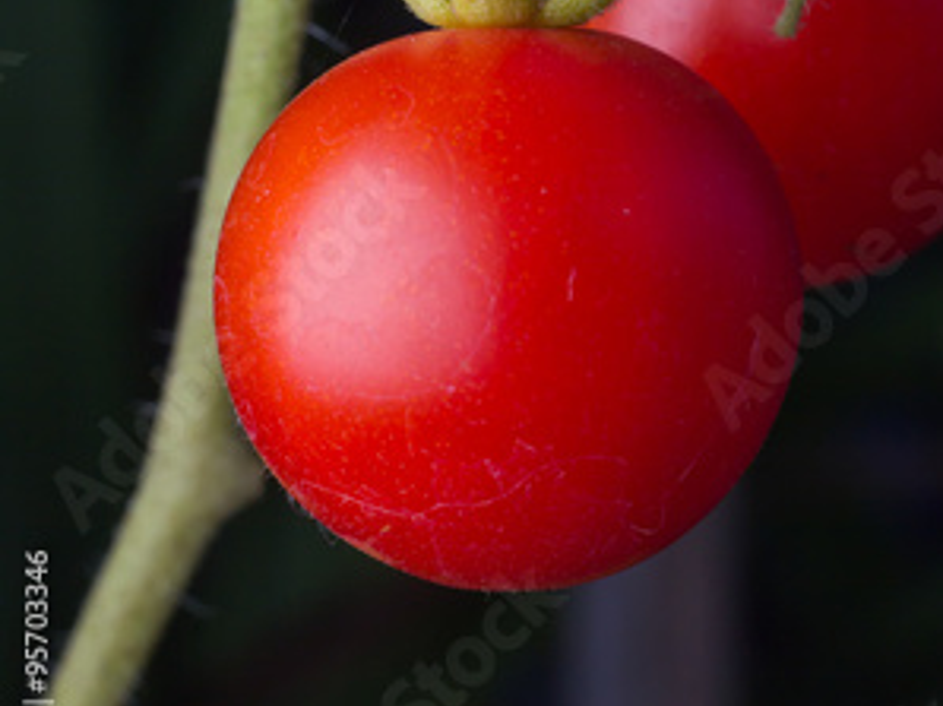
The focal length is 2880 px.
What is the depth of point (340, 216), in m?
0.14
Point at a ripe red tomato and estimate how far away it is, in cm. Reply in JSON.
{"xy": [507, 302], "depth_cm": 14.2}
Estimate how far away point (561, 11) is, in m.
0.15
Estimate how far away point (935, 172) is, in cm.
17.2
